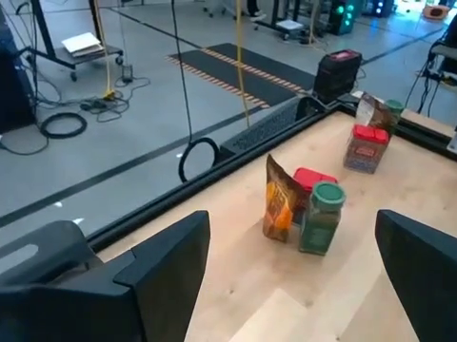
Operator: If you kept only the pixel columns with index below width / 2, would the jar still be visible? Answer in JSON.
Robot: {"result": "no"}
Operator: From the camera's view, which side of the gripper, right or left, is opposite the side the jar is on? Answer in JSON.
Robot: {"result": "left"}
